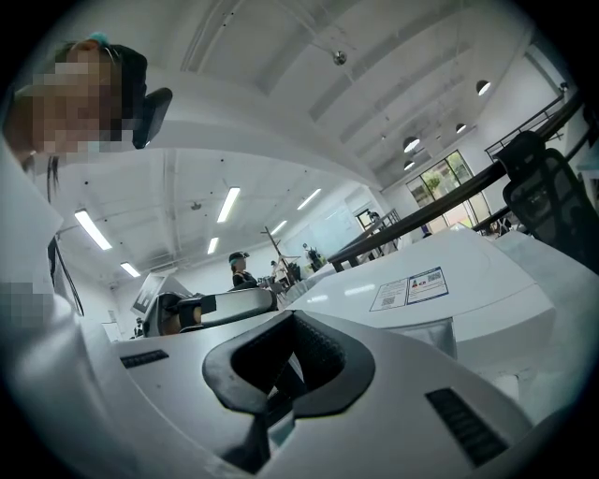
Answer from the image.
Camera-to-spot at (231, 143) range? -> 0.96 m.
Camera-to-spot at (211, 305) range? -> 0.12 m.
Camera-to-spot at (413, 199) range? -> 4.48 m.
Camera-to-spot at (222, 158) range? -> 2.41 m.
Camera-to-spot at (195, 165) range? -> 2.16 m.
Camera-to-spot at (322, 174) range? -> 4.41 m.
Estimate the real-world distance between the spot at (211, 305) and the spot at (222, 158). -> 3.17 m.
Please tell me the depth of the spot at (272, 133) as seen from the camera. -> 1.18 m.
